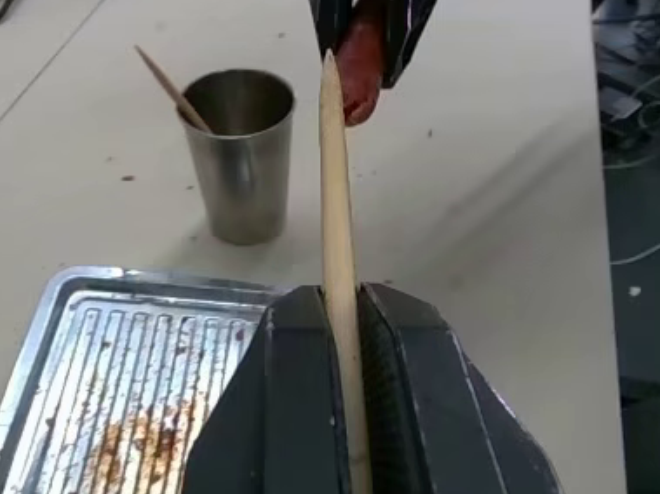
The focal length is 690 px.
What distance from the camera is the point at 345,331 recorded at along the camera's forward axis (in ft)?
0.29

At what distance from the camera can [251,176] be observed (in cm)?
34.9

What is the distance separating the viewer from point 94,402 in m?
0.30

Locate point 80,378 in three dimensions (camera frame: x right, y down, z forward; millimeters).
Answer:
(-117, 62, 312)

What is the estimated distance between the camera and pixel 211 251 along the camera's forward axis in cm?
37.4

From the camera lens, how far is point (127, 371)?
315 millimetres

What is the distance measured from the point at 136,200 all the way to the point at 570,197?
10.04 inches

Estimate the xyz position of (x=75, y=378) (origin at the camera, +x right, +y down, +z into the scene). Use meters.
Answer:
(-0.120, 0.062, 0.313)

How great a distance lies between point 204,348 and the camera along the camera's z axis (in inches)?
12.79

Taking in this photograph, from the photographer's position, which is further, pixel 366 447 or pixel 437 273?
pixel 437 273

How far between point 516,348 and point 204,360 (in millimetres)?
149

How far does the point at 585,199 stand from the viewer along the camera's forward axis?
15.89 inches

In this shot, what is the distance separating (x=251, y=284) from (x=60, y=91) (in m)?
0.24

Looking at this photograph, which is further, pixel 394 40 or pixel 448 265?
pixel 448 265

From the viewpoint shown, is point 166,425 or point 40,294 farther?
point 40,294

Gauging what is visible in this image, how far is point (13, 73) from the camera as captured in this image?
503mm

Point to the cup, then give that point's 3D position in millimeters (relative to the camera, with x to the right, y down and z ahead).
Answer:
[242,155], at (-44, -45, 338)

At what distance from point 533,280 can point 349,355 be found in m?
0.29

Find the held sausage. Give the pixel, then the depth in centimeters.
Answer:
(363, 56), 21.9 centimeters
